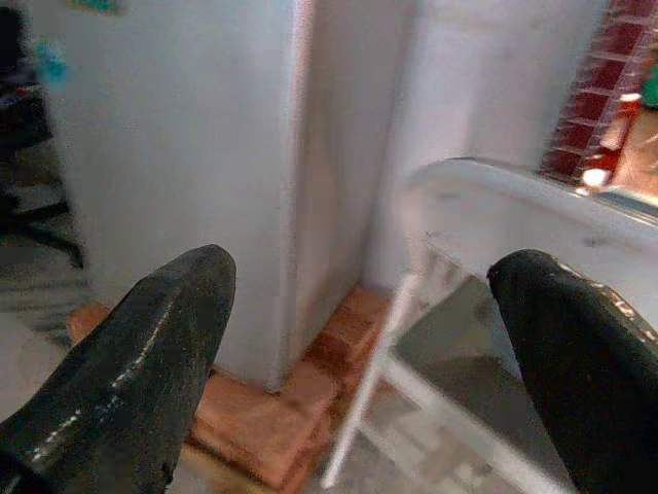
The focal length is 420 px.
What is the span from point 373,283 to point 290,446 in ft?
1.49

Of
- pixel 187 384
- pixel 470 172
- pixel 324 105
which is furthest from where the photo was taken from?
pixel 324 105

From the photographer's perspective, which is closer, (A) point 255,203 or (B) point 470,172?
(B) point 470,172

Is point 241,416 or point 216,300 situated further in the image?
point 241,416

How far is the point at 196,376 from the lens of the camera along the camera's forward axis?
0.262 ft

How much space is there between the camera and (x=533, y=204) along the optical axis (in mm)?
354

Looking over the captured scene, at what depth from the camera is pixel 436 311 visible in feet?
2.17

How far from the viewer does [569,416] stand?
73mm

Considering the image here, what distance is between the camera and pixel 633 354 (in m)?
0.06

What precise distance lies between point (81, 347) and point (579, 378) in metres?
0.08

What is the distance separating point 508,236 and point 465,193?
58mm

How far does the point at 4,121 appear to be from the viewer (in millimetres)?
971

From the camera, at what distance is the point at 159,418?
65 millimetres

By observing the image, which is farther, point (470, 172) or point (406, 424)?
point (406, 424)

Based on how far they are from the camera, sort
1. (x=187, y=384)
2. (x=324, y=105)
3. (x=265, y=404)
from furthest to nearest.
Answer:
(x=265, y=404) → (x=324, y=105) → (x=187, y=384)

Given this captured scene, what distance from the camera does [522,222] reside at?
0.38 metres

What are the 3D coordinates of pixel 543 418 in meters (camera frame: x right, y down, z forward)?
(0.042, 0.034, 0.081)

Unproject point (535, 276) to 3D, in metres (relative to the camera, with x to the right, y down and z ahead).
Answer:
(0.042, 0.007, 0.085)

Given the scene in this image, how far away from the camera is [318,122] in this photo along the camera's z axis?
21.37 inches

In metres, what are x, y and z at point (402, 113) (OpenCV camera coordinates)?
(0.149, -0.262, 0.845)

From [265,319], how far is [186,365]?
59.6cm

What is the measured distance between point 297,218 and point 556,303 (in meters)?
0.52

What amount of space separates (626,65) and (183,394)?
2.483ft
